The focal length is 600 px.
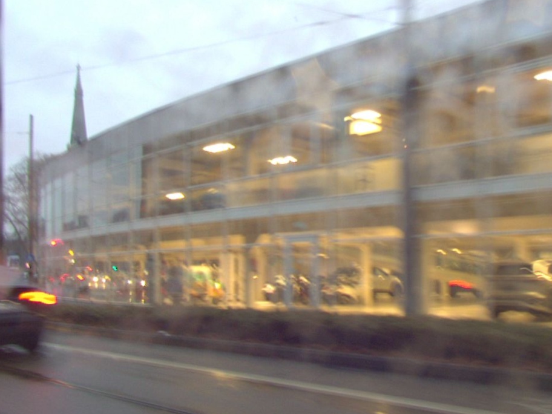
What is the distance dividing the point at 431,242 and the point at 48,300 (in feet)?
27.4

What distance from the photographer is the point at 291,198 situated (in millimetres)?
17228

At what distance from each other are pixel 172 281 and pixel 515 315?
12975 mm

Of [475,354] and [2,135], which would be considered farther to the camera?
[2,135]

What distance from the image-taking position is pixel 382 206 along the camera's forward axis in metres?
14.9

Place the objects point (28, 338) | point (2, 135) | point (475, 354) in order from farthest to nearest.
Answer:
point (2, 135), point (28, 338), point (475, 354)

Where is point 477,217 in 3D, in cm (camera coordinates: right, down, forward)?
(485, 25, 1432)

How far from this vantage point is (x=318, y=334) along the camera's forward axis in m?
10.1

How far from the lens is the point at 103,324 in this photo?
50.0ft

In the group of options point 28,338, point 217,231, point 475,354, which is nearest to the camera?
point 475,354

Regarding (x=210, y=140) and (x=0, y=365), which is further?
(x=210, y=140)

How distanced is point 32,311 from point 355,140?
10225 mm

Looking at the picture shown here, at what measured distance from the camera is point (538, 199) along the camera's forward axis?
1292 centimetres

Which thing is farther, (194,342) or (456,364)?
(194,342)

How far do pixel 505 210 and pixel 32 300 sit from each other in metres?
10.2

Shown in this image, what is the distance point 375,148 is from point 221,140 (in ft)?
21.5

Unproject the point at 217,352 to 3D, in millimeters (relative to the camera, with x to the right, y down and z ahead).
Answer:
(-1093, 2659, 11205)

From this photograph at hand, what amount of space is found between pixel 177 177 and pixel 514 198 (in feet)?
61.8

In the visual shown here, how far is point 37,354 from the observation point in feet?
31.0

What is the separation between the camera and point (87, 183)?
1218 inches

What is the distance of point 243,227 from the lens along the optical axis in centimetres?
1967

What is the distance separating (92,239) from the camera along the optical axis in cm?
2653

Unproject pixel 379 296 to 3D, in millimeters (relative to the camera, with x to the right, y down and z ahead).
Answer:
(5132, 4313, 29323)
